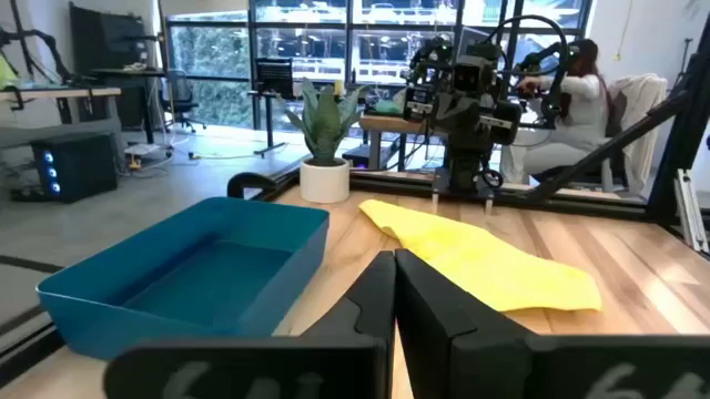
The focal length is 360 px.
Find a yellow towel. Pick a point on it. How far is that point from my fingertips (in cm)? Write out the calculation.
Where the fingertips would meet: pixel (391, 265), depth ≈ 11.0 cm
Yellow towel: pixel (516, 280), depth ≈ 42.5 cm
Forward = object depth - fingertip depth = 42.5 - 11.0 = 31.5 cm
Right of the fingertips ≈ 17.8 cm
Down from the fingertips ≈ 7.4 cm
Distance = √(forward² + right² + down²) = √(31.5² + 17.8² + 7.4²) = 36.9 cm
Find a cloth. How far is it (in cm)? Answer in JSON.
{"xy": [641, 88], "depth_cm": 205.3}
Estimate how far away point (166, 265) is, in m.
0.437
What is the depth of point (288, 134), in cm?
408.1
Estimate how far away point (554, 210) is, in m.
0.694
